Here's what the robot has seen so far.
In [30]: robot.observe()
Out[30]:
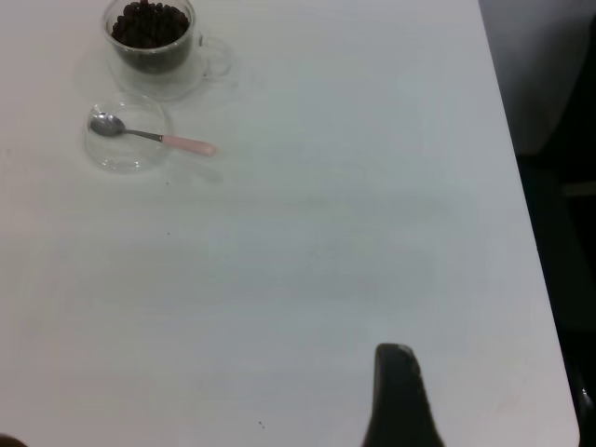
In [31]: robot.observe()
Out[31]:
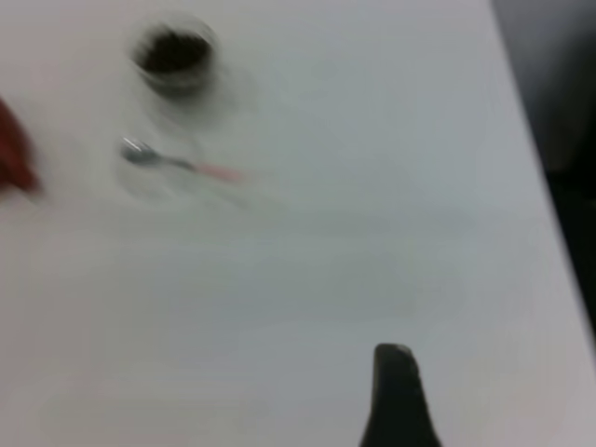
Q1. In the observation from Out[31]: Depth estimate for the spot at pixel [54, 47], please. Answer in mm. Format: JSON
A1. {"answer_mm": 645}

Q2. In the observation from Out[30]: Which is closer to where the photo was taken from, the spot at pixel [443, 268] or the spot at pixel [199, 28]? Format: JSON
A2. {"answer": "spot at pixel [443, 268]"}

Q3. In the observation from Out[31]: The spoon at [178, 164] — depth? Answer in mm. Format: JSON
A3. {"answer_mm": 571}

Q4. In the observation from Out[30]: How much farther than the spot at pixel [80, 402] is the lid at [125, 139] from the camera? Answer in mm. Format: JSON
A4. {"answer_mm": 118}

